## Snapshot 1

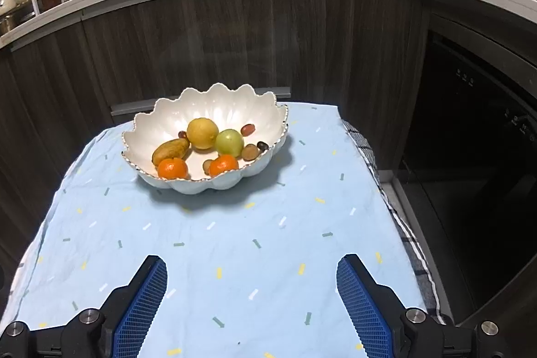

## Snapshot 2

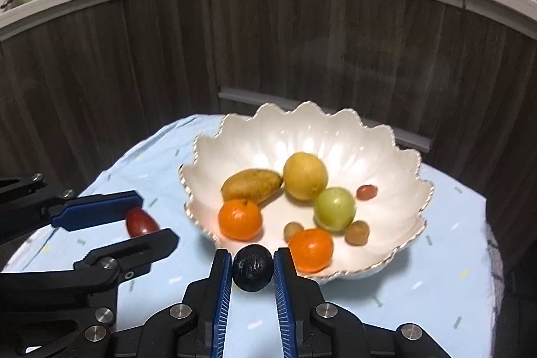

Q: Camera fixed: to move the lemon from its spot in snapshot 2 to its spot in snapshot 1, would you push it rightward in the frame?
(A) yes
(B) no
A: B
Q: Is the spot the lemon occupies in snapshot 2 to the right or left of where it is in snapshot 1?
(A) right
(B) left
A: A
